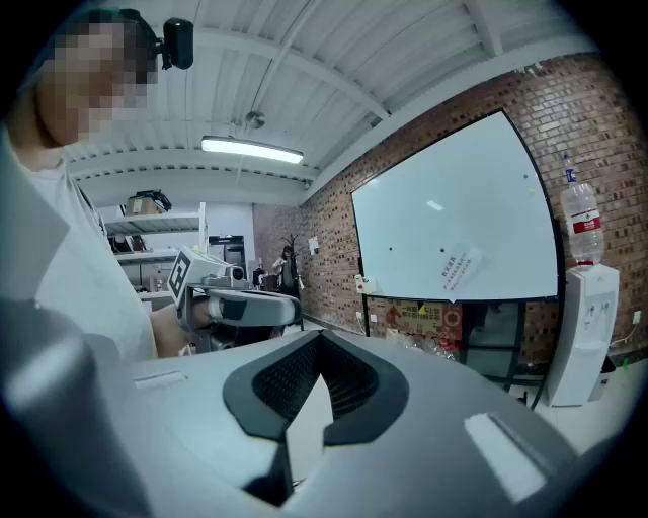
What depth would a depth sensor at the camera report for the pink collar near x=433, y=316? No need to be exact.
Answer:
not in frame
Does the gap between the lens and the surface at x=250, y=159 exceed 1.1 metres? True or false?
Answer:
true
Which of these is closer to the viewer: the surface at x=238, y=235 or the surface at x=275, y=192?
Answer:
the surface at x=275, y=192
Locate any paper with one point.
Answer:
x=459, y=268
